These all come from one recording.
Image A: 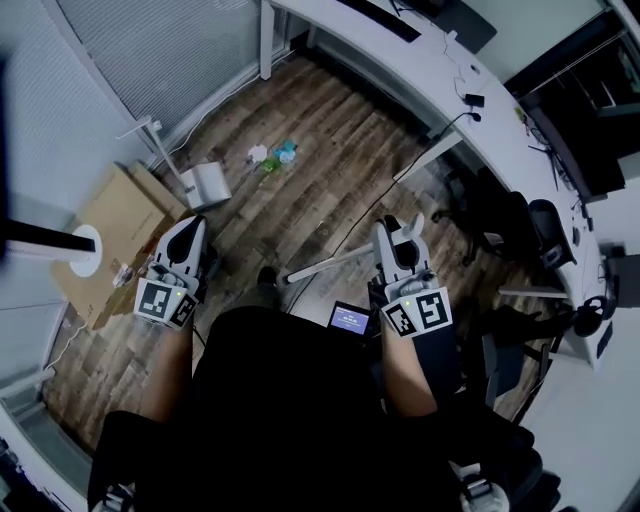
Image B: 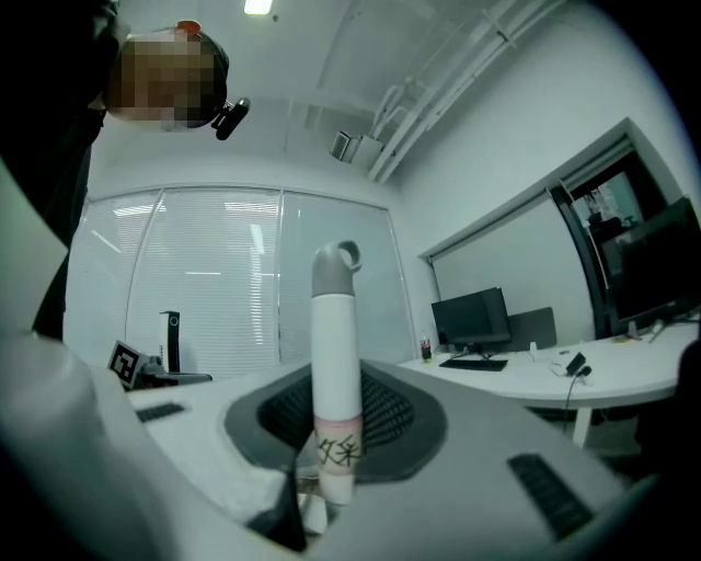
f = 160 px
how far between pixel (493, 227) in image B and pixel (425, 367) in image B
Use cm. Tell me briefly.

Best guess: 119 cm.

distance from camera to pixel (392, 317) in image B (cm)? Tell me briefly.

Close to 136 cm.

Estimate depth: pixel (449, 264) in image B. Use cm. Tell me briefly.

Pixel (449, 264) in image B sits about 144 cm away.

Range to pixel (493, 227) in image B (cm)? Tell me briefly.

That's 103 cm.

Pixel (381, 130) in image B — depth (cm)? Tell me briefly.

Estimated at 144 cm.

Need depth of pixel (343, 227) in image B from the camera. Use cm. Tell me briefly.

I'd estimate 144 cm.

